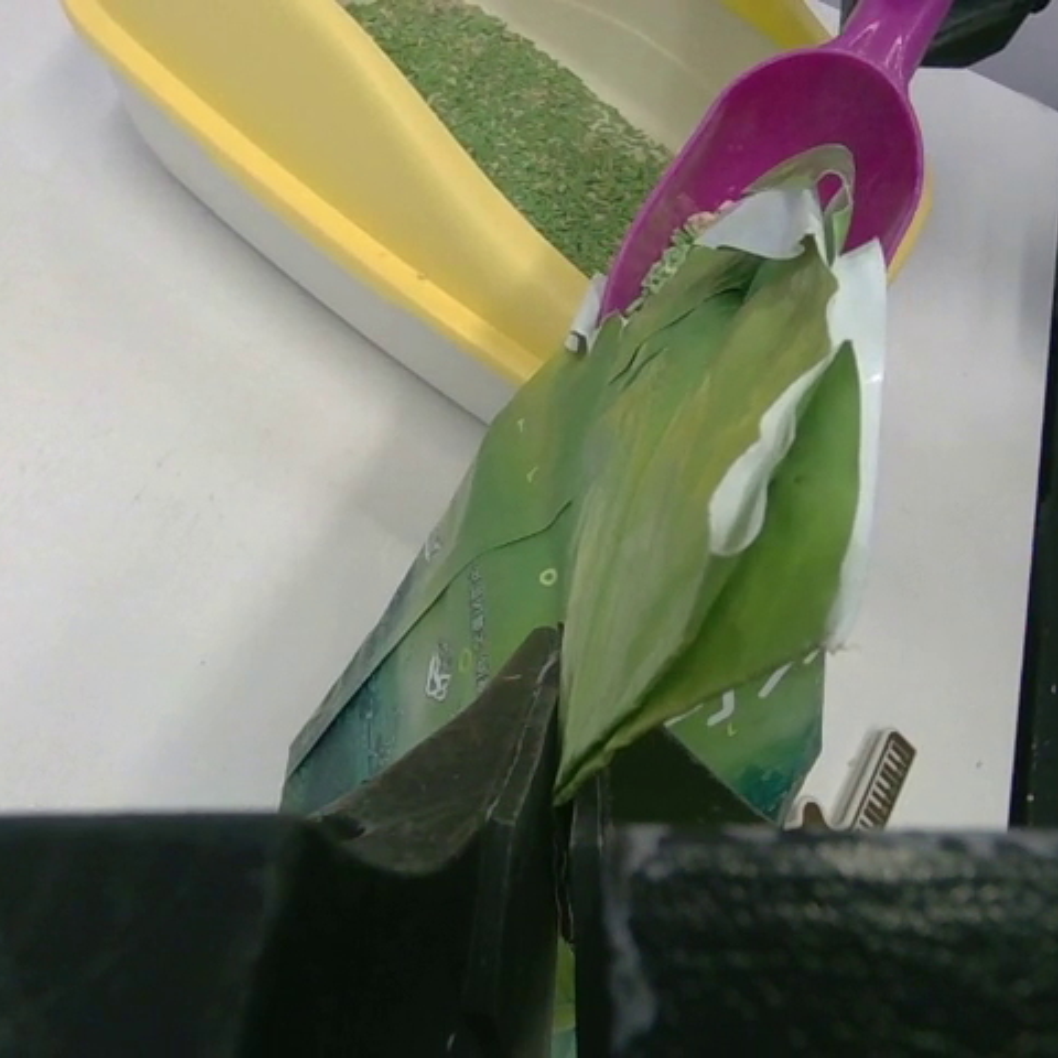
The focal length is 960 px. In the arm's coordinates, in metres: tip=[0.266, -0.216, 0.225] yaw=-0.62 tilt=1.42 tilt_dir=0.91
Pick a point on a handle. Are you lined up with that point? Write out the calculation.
Handle: pixel (898, 45)
Going straight down, the gripper lands at: (448, 892)
Gap right in the picture ≈ 0.084 m
Gap up in the picture ≈ 0.188 m
Picture right, in the arm's axes = (cos(yaw), sin(yaw)) = (cos(-0.62), sin(-0.62)) = (0.814, -0.581)
Picture up, in the arm's axes = (-sin(yaw), cos(yaw)) = (0.581, 0.814)
Move = gap right · picture right + gap up · picture up = 0.084 · (0.814, -0.581) + 0.188 · (0.581, 0.814) = (0.178, 0.104) m
Target = tip + move = (0.266, -0.216) + (0.178, 0.104) = (0.444, -0.112) m
Distance to move = √(0.178² + 0.104²) = 0.206 m
Lined up (within 0.02 m)? 0.206 ≥ 0.02, so no
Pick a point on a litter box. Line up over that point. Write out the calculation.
Litter box: pixel (283, 120)
Going straight down, the gripper lands at: (448, 892)
Gap right in the picture ≈ -0.093 m
Gap up in the picture ≈ 0.248 m
Picture right, in the arm's axes = (cos(yaw), sin(yaw)) = (cos(-0.62), sin(-0.62)) = (0.814, -0.581)
Picture up, in the arm's axes = (-sin(yaw), cos(yaw)) = (0.581, 0.814)
Move = gap right · picture right + gap up · picture up = -0.093 · (0.814, -0.581) + 0.248 · (0.581, 0.814) = (0.068, 0.256) m
Target = tip + move = (0.266, -0.216) + (0.068, 0.256) = (0.334, 0.040) m
Distance to move = √(0.068² + 0.256²) = 0.265 m
Lined up already (within 0.02 m)? 0.265 ≥ 0.02, so no
